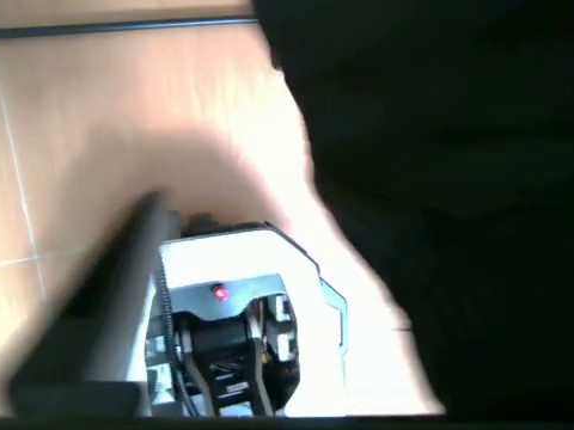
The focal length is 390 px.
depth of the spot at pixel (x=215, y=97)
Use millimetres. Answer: 950 millimetres
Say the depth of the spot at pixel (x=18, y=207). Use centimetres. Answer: 83.4 centimetres
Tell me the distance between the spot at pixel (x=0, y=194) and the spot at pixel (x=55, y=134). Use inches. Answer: 7.1 inches
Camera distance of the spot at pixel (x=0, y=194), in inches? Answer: 32.2 inches
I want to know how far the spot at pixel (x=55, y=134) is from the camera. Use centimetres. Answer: 83.9 centimetres
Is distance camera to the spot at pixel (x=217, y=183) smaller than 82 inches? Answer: yes
